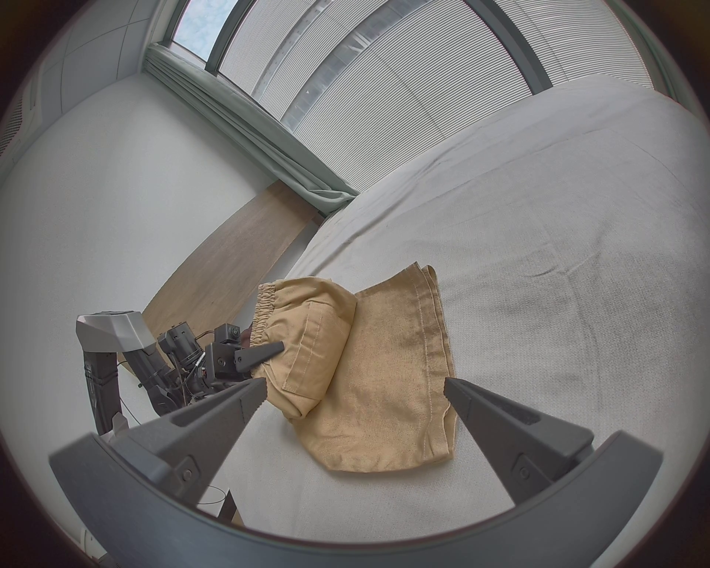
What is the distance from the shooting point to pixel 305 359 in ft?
0.72

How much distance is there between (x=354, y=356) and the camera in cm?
27.9

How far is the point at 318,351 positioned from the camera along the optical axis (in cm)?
23.6

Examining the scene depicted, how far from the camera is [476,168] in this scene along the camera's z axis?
1.200 feet

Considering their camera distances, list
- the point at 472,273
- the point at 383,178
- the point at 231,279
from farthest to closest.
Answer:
the point at 383,178, the point at 231,279, the point at 472,273

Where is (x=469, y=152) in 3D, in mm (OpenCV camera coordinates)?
(348, -398, 455)

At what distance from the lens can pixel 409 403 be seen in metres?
0.17

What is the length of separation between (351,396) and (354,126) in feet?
4.20

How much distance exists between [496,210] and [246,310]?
108.6cm

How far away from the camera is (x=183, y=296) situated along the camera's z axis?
734 mm

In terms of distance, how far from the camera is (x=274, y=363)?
0.21 meters

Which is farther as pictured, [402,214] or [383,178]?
[383,178]

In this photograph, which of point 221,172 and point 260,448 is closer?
point 260,448

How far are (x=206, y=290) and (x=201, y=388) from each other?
799 mm

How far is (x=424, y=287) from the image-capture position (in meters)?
0.25

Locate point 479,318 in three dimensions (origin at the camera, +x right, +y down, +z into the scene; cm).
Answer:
(13.0, 3.6, 17.5)

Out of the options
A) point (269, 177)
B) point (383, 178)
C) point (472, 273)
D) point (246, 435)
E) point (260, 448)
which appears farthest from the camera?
point (269, 177)

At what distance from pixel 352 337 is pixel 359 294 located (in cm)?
8.3

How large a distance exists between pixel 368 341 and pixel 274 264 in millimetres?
971

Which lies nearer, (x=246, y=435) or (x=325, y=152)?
(x=246, y=435)

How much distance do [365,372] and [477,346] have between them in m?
0.14

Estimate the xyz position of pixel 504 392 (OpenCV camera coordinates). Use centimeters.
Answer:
(12.1, 8.8, 11.7)

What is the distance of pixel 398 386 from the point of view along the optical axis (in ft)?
0.65
